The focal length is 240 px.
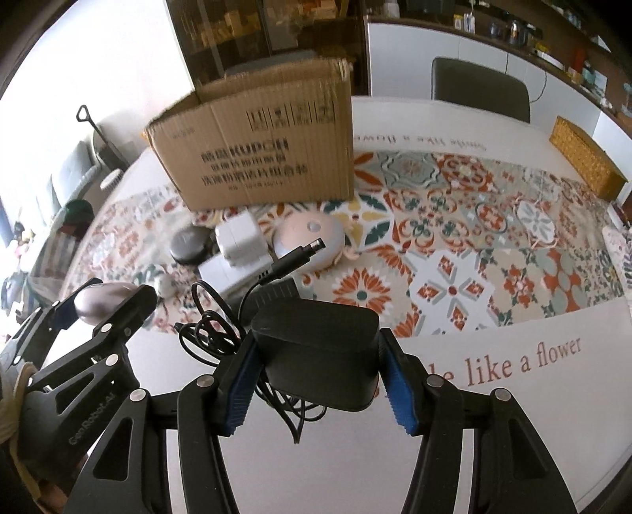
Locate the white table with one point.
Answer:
(467, 468)

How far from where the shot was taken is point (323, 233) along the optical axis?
0.226 meters

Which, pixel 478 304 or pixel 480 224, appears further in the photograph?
pixel 480 224

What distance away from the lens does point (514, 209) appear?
259 mm

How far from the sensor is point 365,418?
16.6 centimetres

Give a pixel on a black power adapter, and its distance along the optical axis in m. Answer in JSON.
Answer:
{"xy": [320, 352], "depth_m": 0.086}

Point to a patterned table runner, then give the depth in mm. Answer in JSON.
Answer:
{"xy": [474, 253], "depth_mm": 231}

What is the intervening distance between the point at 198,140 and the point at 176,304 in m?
0.182

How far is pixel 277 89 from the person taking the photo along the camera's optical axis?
16.3 centimetres

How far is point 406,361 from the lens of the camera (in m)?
0.084

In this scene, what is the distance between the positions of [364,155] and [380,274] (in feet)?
0.703

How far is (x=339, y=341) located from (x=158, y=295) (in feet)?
0.781

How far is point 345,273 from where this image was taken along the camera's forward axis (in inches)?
9.38

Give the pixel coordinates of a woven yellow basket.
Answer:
[585,158]

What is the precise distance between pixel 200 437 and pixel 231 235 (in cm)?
19.9

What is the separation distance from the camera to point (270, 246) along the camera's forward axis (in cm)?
26.6

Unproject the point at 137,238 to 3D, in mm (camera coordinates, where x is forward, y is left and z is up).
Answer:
(320, 303, 57)

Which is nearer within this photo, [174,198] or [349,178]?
[349,178]

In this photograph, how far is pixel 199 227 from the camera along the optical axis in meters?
0.267

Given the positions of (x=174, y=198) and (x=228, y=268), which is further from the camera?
(x=174, y=198)

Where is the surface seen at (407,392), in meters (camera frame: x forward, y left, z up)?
(0.069, -0.029, -0.040)
